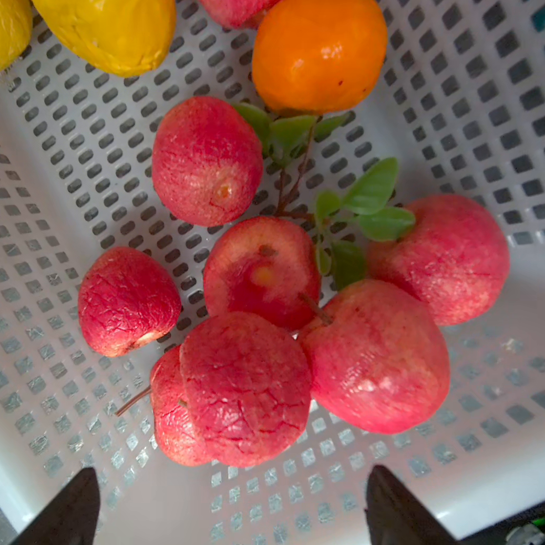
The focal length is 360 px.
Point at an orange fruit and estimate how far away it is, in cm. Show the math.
Position in the image: (320, 48)
Endpoints: (252, 60), (388, 42)
Apparent size = sqrt((388 - 252)**2 + (60 - 42)**2) = 137 px
Actual size ~ 5.7 cm
Distance from the camera = focal length * actual size / apparent size = 360 * 5.7 / 137 = 15.0 cm
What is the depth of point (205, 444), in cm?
13.4
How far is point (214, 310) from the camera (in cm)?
17.8
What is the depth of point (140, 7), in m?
0.16
